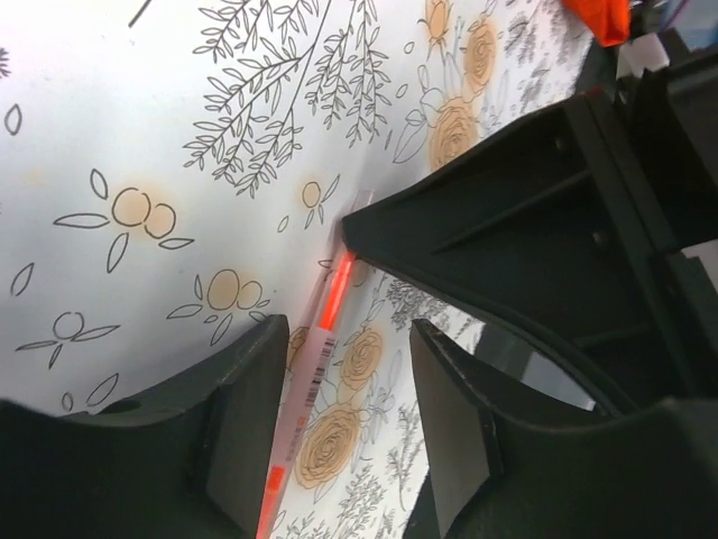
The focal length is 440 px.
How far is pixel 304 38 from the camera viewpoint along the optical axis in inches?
5.12

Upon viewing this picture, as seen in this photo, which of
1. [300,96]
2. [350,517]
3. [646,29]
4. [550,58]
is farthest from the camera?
[646,29]

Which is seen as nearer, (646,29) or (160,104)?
(160,104)

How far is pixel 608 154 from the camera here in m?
0.105

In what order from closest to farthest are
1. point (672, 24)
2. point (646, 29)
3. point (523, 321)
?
point (523, 321) → point (646, 29) → point (672, 24)

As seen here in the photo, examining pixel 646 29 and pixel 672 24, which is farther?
pixel 672 24

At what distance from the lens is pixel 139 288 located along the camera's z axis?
11.4 centimetres

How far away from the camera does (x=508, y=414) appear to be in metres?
0.069

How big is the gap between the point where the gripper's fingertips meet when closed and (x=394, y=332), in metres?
0.065

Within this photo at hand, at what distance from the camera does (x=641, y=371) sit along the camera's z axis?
9.8cm

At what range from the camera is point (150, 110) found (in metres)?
0.104

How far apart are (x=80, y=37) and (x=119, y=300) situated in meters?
0.060

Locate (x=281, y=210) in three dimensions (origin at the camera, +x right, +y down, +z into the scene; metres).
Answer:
(-0.022, -0.020, 0.141)

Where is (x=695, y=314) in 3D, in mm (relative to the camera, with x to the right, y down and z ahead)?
(66, 8, 83)

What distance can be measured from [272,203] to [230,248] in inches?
0.77

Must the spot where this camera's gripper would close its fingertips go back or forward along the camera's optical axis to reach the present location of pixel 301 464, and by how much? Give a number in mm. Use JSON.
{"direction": "forward", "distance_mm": 34}

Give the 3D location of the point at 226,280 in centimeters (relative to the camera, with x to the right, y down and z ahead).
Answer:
(-3.7, 0.2, 13.3)

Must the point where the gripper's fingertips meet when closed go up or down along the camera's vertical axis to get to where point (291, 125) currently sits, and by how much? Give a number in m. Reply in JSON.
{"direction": "up", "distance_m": 0.063}

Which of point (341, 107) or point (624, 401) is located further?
point (341, 107)

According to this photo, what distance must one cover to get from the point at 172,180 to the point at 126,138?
15 millimetres

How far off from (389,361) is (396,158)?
3.75 inches

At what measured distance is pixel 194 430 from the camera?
67mm

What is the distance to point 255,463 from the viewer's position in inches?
4.28

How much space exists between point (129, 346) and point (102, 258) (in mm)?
25

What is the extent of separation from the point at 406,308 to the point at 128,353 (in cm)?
12.8

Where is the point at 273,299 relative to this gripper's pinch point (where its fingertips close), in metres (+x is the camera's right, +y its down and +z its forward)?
(-0.025, -0.009, -0.001)

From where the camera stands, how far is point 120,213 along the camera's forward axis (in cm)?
10.6
